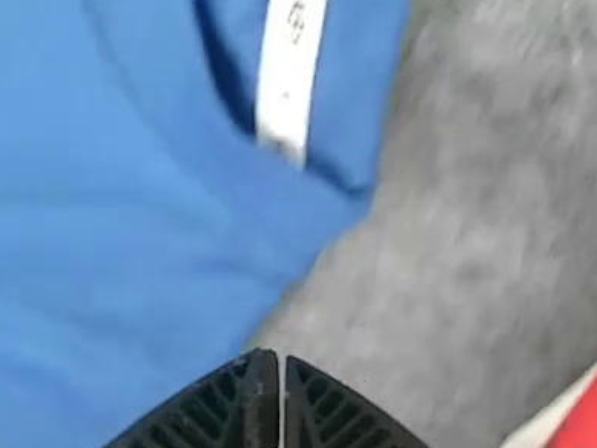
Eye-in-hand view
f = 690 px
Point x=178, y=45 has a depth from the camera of 16.1 centimetres.
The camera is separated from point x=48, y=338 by 19.6 centimetres.
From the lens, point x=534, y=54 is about 16.2 centimetres away.
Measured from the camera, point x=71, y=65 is 16.8 centimetres away.
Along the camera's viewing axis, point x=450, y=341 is 19.2 centimetres out.
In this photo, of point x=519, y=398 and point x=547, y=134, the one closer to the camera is point x=547, y=134.
